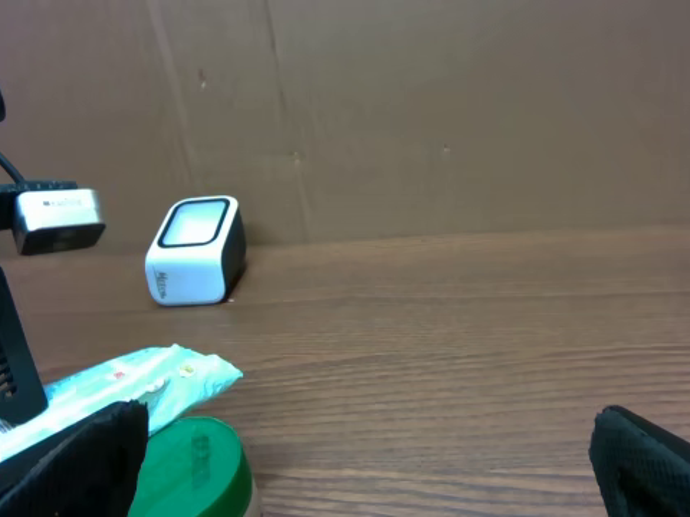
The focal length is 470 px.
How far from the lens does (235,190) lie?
2.111ft

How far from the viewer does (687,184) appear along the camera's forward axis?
540 mm

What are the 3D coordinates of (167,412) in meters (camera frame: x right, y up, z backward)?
(-0.094, -0.083, -0.255)

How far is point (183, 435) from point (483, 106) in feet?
1.558

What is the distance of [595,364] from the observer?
35.8 cm

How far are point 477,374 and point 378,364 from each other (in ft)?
0.271

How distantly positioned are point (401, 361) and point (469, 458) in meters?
0.112

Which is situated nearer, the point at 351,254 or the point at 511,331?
the point at 511,331

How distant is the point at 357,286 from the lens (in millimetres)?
525

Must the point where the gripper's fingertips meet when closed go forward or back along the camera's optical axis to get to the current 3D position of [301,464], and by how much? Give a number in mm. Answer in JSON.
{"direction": "forward", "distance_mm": 218}

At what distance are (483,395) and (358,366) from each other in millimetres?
106

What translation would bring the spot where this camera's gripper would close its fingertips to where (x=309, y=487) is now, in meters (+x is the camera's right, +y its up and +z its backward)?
(-0.027, -0.111, -0.201)

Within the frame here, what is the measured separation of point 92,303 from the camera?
57.2 centimetres

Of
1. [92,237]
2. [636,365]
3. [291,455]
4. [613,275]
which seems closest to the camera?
[92,237]

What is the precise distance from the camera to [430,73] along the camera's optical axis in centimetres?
53.8

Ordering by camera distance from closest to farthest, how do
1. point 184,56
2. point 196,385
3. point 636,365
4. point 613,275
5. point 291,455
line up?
point 196,385 < point 291,455 < point 636,365 < point 613,275 < point 184,56

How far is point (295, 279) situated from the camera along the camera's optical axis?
0.560 metres

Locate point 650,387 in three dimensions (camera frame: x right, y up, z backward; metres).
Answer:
(0.225, -0.095, -0.328)

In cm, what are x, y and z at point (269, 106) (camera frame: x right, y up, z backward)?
(-9.3, 18.9, -58.6)

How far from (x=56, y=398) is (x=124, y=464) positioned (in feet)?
0.670

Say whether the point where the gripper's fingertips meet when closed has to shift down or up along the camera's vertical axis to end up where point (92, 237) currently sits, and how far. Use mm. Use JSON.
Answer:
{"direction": "up", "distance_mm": 48}

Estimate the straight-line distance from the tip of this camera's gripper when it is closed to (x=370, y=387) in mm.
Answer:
285

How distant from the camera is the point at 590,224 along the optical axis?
0.581 m

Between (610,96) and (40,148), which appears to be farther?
(40,148)

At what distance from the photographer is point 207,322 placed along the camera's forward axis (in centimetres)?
49.7

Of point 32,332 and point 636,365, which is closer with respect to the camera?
point 636,365

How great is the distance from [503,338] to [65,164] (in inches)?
24.78
